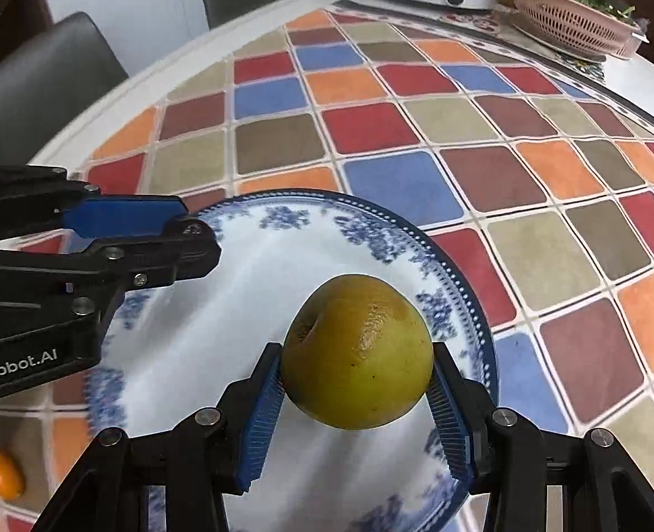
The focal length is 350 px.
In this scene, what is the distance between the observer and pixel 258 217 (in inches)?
8.22

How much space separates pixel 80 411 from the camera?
157 millimetres

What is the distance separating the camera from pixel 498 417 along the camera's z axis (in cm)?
7.2

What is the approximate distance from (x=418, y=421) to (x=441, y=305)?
6.1 centimetres

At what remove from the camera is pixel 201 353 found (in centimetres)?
17.3

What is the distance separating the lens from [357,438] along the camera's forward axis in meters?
0.147

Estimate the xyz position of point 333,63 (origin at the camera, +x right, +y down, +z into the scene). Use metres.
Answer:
(0.003, -0.222, 0.336)

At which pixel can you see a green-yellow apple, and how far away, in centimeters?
(357, 350), 9.2 centimeters

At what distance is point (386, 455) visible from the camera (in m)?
0.141

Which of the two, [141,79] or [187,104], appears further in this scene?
[141,79]

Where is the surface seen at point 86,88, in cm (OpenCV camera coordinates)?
(-53.1, -37.2, 54.4)

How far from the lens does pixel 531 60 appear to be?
0.356 m

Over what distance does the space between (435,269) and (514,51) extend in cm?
41.6

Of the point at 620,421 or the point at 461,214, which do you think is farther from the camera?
the point at 461,214

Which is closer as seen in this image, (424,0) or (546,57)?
(546,57)

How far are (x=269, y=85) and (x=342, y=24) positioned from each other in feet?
0.660

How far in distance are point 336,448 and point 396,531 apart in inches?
1.93

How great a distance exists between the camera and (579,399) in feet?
0.479

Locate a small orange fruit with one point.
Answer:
[1, 474]
